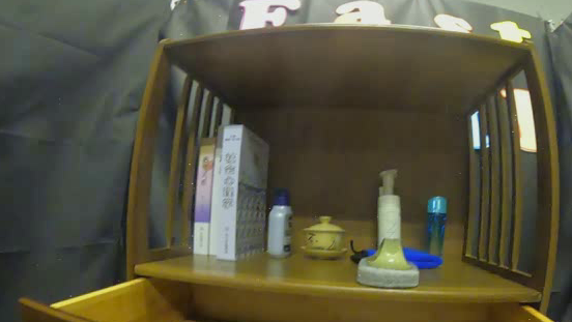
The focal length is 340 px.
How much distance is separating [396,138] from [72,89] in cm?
103.0

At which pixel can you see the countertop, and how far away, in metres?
[254,274], 0.400 metres

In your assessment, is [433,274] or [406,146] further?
[406,146]

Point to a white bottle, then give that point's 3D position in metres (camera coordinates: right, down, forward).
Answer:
(280, 225), at (-0.011, 0.130, 0.594)

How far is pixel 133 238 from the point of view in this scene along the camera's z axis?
41.7 cm

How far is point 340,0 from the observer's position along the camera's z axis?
154.3cm

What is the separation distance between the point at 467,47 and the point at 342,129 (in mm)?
383

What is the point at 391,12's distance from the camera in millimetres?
1449

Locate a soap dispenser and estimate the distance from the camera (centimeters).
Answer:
(388, 244), 38.1 centimeters

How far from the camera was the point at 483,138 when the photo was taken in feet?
1.901

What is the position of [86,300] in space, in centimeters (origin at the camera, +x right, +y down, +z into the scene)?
(-22.3, 15.8, 29.5)

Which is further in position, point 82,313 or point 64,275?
point 64,275

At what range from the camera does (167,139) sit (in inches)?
44.31

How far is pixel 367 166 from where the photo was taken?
0.732 metres

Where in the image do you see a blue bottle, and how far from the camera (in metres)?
(436,225), 0.571 metres

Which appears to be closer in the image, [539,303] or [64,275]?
[539,303]

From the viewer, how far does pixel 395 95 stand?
0.660 metres

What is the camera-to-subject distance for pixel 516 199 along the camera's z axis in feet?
1.352

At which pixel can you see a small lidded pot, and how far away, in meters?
(322,238), 0.586 meters

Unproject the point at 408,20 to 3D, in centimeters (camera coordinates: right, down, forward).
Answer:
(54.2, -80.0, 140.8)

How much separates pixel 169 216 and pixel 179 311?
6.96 inches

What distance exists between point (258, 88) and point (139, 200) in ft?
1.212
